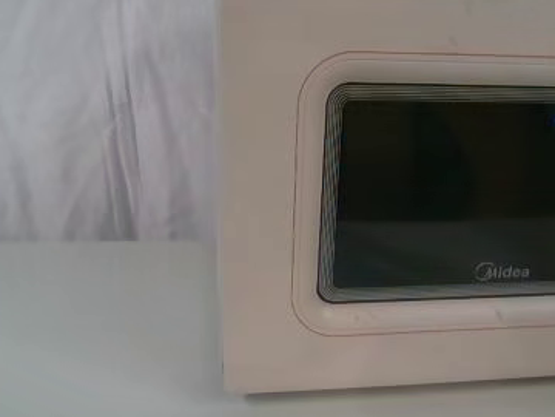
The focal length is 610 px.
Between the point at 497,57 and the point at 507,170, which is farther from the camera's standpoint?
the point at 507,170

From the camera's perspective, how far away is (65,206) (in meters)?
0.685

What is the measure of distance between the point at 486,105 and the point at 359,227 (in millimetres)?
93

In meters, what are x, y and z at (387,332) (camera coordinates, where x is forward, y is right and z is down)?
(0.355, 0.065, 0.073)

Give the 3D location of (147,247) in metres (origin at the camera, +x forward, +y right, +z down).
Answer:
(0.617, -0.130, 0.040)

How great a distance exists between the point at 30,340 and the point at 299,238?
245 millimetres

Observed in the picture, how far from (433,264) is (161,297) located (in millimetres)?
252

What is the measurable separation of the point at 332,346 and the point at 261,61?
16.7 centimetres

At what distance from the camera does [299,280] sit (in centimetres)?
33.6

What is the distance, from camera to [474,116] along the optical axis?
1.055ft

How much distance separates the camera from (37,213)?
685 mm

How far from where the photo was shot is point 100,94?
65.3cm

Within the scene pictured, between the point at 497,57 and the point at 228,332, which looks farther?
the point at 228,332

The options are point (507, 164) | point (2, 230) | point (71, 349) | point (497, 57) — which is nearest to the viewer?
point (497, 57)

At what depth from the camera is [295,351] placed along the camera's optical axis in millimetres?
352

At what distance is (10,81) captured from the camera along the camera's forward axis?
0.643 meters

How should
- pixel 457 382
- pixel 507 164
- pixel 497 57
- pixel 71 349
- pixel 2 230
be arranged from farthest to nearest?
pixel 2 230, pixel 71 349, pixel 457 382, pixel 507 164, pixel 497 57

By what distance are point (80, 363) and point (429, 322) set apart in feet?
0.787

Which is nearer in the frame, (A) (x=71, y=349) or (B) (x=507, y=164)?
(B) (x=507, y=164)

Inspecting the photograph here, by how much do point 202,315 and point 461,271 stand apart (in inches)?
8.57

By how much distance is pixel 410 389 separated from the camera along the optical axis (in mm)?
391

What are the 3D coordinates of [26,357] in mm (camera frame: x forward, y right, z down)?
(431, -176, 105)

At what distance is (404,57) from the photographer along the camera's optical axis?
30.0 centimetres
